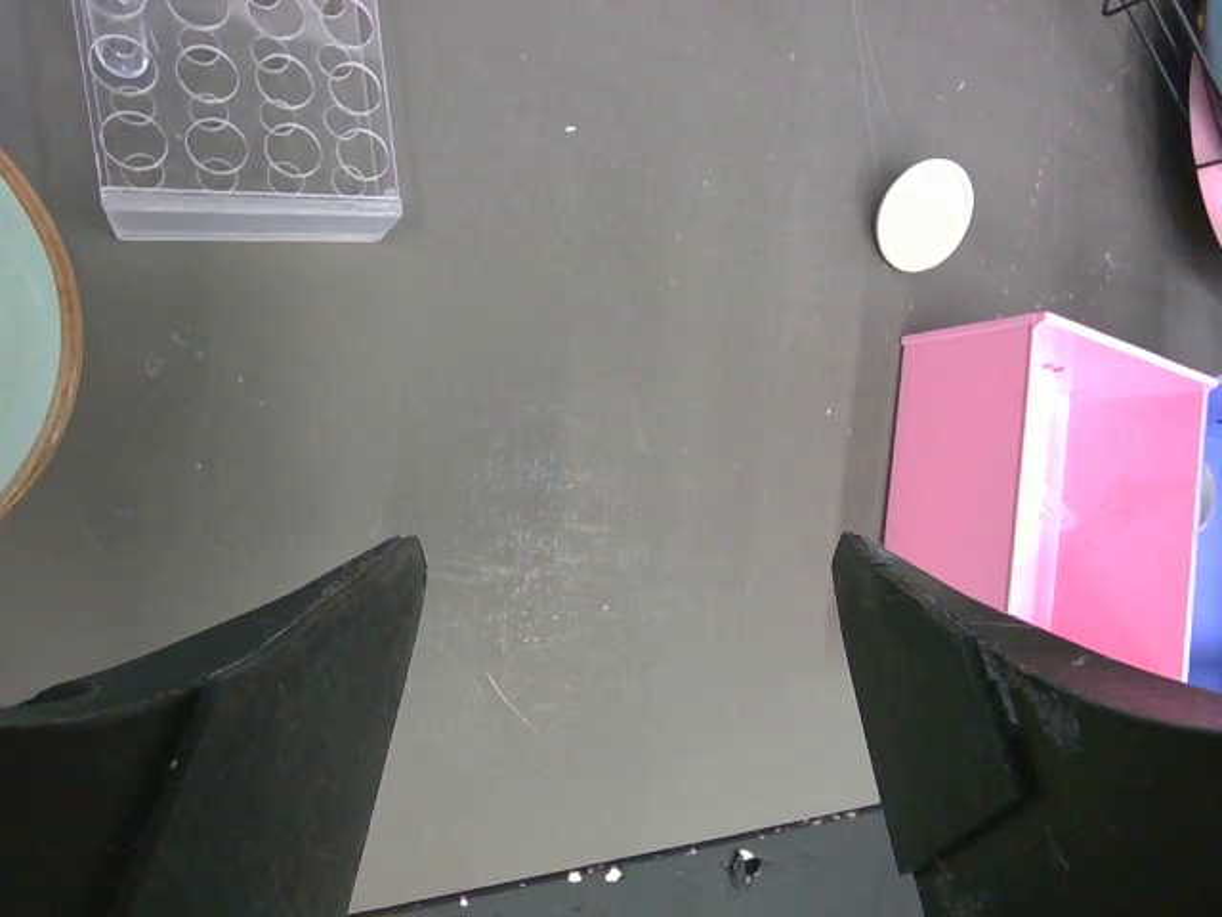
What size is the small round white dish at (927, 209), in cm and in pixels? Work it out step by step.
Physical size ≈ 5.4 cm
Edge pixels: (892, 265), (957, 166)
Size in the image = √((957 - 892)² + (265 - 166)²) = 118 px
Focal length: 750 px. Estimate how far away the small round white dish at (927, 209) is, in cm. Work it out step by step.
Depth = focal length · physical size / size in the image = 750 · 5.4 / 118 = 34.3 cm
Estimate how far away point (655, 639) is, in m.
0.306
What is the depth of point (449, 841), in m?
0.266
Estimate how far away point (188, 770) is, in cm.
7.1
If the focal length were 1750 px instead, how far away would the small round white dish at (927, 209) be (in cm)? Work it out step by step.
Depth = focal length · physical size / size in the image = 1750 · 5.4 / 118 = 80.1 cm
